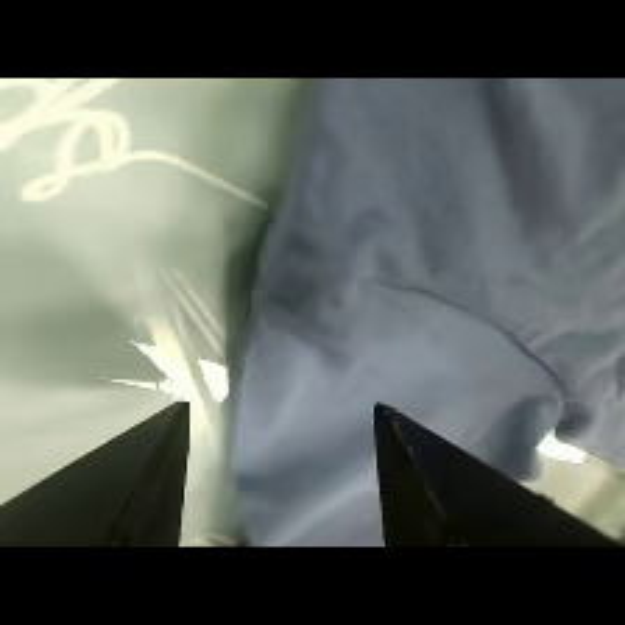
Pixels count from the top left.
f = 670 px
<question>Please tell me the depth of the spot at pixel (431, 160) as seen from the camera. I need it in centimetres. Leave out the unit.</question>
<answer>19.3</answer>
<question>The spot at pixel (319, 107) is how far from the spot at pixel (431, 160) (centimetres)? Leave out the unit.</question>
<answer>5.0</answer>
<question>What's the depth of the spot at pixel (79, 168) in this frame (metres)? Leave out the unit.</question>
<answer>0.133</answer>
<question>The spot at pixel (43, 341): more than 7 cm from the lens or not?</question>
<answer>Yes</answer>
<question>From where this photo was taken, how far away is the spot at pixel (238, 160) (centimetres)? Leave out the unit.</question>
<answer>15.2</answer>
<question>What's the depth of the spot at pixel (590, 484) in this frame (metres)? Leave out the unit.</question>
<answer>0.490</answer>
